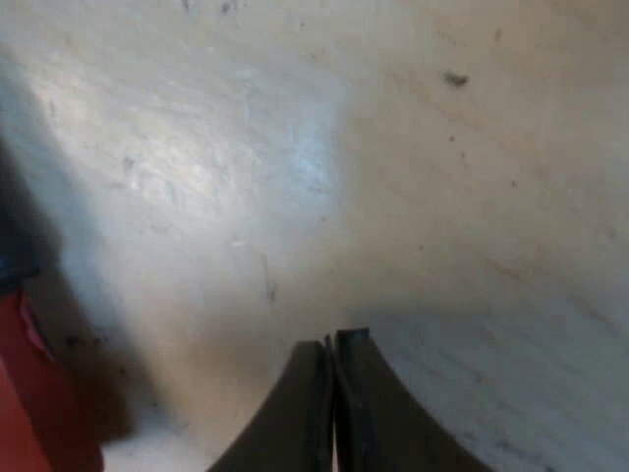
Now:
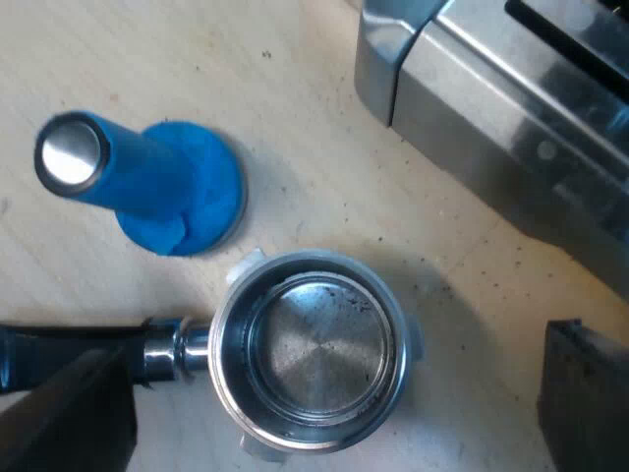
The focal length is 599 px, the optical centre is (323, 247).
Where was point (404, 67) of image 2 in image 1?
out of view
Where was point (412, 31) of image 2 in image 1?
out of view
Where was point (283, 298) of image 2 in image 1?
out of view
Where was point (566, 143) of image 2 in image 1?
out of view
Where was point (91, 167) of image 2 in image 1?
out of view
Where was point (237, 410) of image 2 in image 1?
out of view
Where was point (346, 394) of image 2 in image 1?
out of view
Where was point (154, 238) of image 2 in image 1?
out of view
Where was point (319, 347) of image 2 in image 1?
out of view
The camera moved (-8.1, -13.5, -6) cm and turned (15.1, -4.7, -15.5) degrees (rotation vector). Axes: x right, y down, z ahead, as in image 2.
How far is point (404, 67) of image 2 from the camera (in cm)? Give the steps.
In image 1: out of view, so can't triangulate
Estimated depth ≈ 16.1 cm
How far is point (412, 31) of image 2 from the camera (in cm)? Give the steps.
In image 1: out of view, so can't triangulate
Estimated depth ≈ 15.9 cm
